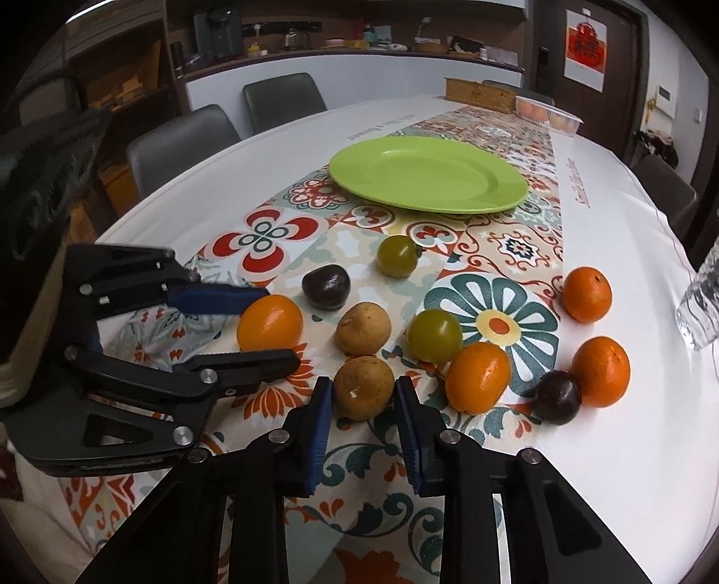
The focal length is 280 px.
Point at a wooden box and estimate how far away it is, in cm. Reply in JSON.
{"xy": [460, 90], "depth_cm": 71.9}
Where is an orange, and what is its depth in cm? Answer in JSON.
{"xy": [480, 372], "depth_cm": 10.9}
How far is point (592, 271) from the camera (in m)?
0.138
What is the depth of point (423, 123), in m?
0.477
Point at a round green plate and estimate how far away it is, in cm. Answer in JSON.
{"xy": [420, 173], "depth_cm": 27.9}
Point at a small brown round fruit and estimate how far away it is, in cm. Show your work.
Pixel: (363, 331)
Endpoints: (342, 350), (383, 309)
Size in pixels = √((383 − 342)² + (350 − 309)²) = 58 px
Actual size ≈ 2.9 cm
Depth = focal length × actual size / size in pixels = 280 × 2.9 / 58 = 14.0 cm
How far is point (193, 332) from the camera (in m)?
0.161
